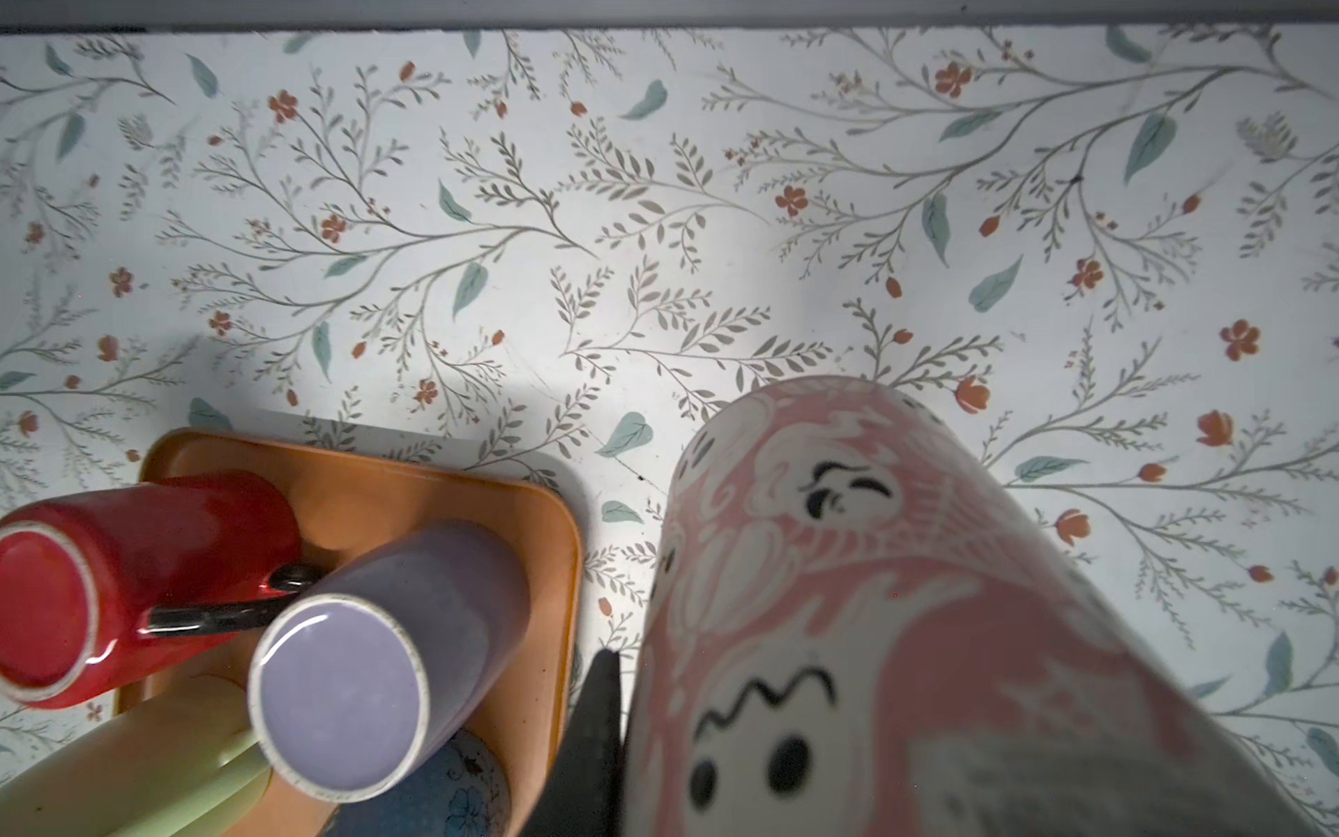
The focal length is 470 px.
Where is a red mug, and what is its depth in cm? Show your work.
Location: (174, 545)
Edges: (128, 487), (159, 669)
Apparent span = √((159 − 128)² + (669 − 487)²) = 185 px
Physical span ≈ 7.9 cm
Distance from the camera = focal length × physical span ÷ apparent span = 470 × 7.9 ÷ 185 = 20.1 cm
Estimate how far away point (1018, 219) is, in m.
0.23
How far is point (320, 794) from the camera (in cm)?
17.6
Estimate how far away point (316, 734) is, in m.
0.18
